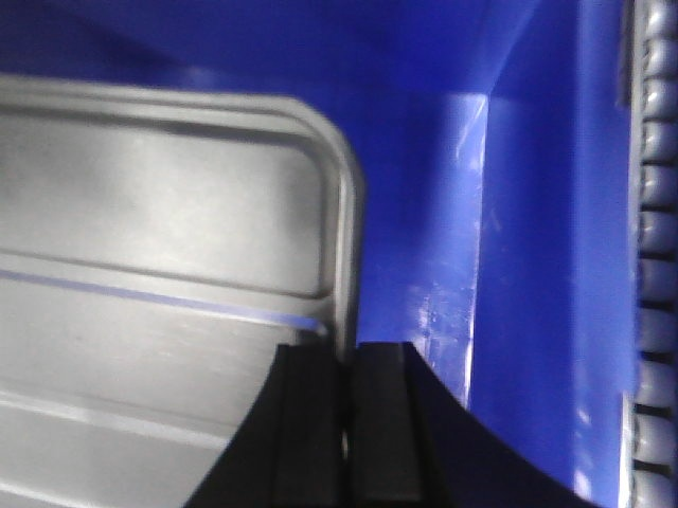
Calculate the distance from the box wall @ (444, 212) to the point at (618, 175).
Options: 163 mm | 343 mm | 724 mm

163 mm

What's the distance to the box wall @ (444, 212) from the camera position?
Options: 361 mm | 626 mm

361 mm

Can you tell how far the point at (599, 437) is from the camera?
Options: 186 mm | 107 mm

186 mm

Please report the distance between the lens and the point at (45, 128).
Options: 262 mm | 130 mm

130 mm

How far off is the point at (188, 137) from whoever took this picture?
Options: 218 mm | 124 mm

124 mm

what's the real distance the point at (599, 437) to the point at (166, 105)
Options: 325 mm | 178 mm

178 mm

